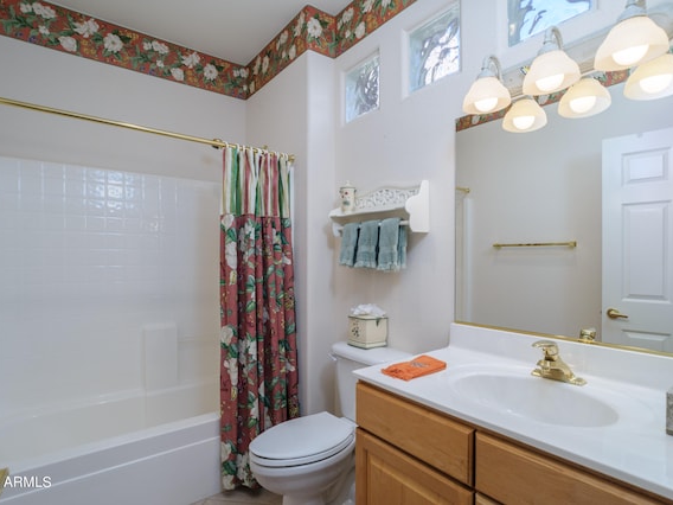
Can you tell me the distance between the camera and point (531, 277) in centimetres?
131

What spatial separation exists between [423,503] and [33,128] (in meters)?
2.74

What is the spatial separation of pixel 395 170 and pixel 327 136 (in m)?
0.59

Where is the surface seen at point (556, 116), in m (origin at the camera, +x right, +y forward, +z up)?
(0.78, 1.25, 0.48)

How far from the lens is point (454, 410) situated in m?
0.91

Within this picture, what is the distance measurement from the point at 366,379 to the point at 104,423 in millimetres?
1907

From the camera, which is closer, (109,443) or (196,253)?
(109,443)

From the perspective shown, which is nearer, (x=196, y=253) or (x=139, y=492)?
(x=139, y=492)

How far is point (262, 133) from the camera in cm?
263

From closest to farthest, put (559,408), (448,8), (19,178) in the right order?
(559,408), (448,8), (19,178)

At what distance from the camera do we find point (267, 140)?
256 cm

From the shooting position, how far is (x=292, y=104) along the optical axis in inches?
89.1

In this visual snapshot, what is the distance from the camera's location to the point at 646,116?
41.1 inches

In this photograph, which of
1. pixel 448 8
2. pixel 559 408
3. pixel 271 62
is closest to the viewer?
pixel 559 408

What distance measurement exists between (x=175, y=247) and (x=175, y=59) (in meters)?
1.33

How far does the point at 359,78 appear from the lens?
2118 millimetres

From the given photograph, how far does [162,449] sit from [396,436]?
125 centimetres

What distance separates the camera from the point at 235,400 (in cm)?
188

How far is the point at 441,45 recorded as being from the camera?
1656 millimetres

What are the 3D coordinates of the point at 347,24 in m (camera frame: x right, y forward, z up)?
(0.07, 2.13, 1.35)

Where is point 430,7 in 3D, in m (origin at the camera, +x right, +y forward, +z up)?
(0.43, 1.64, 1.12)

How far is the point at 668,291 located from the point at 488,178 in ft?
2.26

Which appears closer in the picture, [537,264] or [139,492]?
[537,264]
